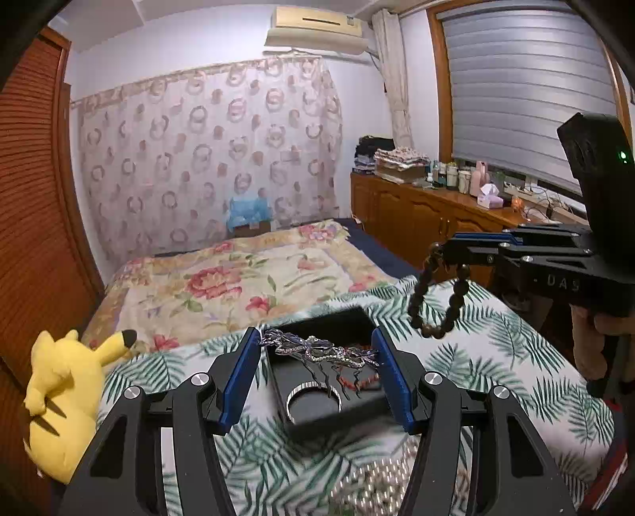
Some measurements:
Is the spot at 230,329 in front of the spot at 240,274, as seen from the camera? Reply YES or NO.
YES
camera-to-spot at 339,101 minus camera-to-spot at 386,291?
106.0cm
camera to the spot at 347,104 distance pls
183.8cm
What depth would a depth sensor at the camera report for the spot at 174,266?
114.5cm
